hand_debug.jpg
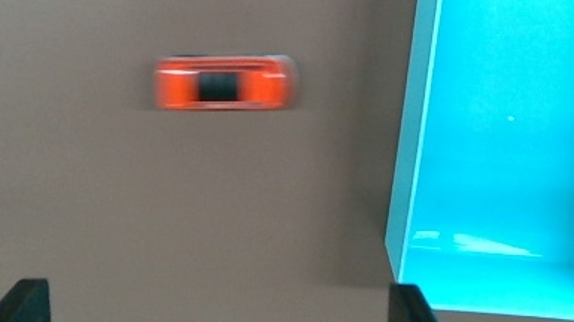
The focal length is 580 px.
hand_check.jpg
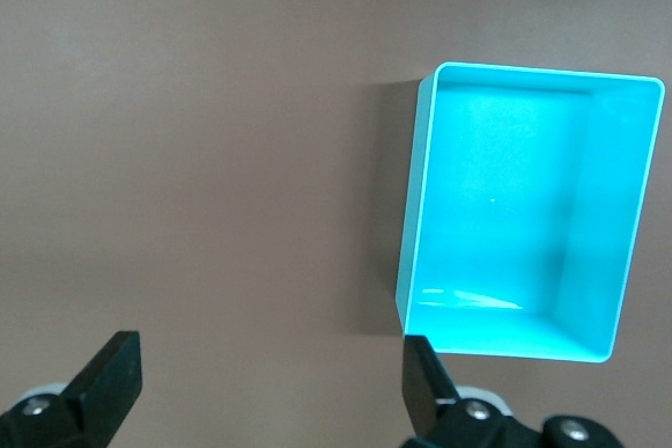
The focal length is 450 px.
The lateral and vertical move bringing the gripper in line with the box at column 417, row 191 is 14 cm to the right and 1 cm up.
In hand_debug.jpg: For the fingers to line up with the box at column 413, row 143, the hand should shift 15 cm to the right.
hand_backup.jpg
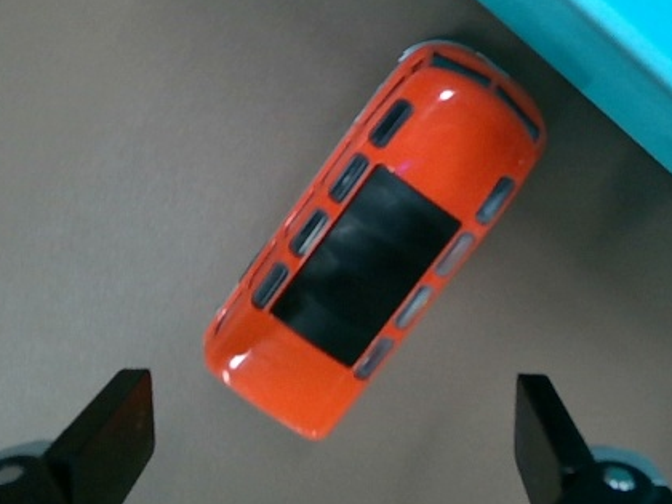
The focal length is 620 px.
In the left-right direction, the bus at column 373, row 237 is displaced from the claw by 1 cm to the right.
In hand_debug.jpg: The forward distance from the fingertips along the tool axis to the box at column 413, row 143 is 35 cm.
